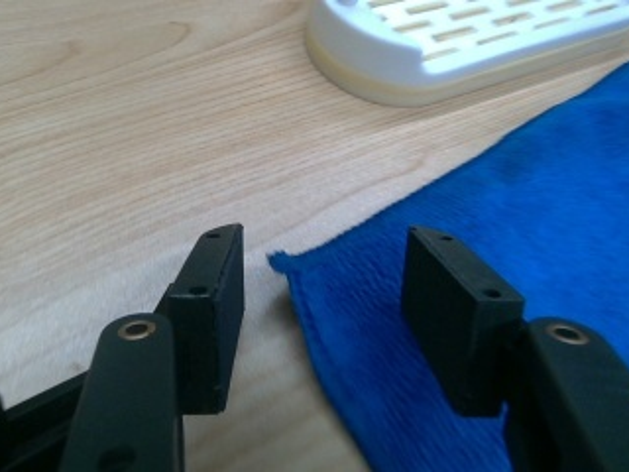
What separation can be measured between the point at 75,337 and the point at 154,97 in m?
0.086

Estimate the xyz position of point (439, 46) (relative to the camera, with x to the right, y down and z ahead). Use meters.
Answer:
(0.045, -0.069, 0.159)

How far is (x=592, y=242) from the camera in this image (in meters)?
0.150

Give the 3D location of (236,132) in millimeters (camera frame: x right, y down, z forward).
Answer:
(-27, -36, 146)

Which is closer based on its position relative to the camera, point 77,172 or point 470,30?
point 77,172

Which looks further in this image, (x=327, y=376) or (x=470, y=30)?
(x=470, y=30)

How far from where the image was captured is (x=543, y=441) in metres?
0.066

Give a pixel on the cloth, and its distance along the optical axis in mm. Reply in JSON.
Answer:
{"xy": [557, 197], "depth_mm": 156}

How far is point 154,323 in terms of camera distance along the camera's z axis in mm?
68

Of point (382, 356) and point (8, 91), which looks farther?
point (8, 91)

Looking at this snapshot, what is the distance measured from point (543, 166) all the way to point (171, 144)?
133 mm

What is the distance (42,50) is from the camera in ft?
0.489

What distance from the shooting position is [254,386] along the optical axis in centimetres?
10.8

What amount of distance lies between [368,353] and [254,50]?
0.124 metres

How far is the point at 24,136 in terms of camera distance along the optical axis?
0.130 m

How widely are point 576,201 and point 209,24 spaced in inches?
6.12

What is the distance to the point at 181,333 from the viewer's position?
0.241 feet

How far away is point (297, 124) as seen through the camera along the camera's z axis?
0.498 feet
